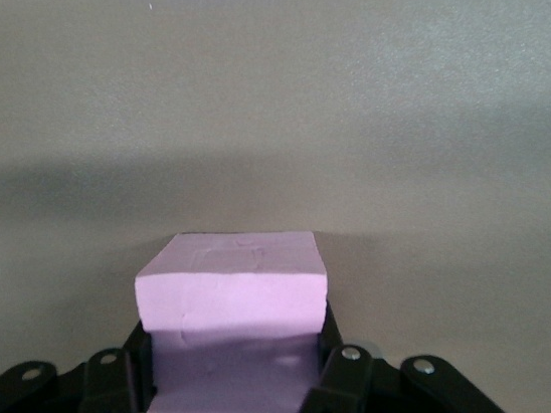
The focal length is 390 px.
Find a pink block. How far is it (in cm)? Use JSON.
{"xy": [233, 302], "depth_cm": 11.3}
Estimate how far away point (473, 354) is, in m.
0.180
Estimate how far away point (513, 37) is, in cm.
16.2
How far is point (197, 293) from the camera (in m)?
0.113
